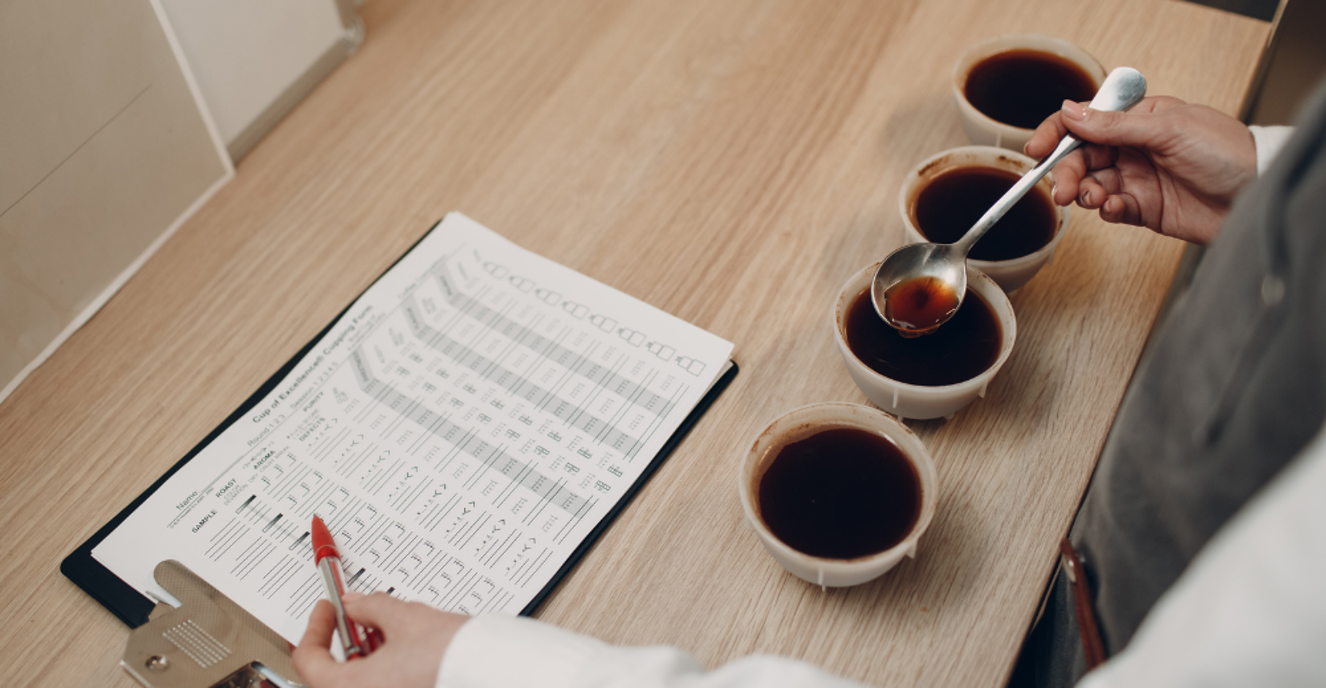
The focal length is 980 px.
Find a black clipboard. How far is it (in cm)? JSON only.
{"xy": [139, 602], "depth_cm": 45.6}
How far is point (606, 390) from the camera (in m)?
0.509
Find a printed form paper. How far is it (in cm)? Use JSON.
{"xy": [432, 442], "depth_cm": 50.0}
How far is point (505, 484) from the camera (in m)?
0.481
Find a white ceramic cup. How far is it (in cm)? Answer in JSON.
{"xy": [802, 430], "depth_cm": 44.6}
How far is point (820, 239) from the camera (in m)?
0.561
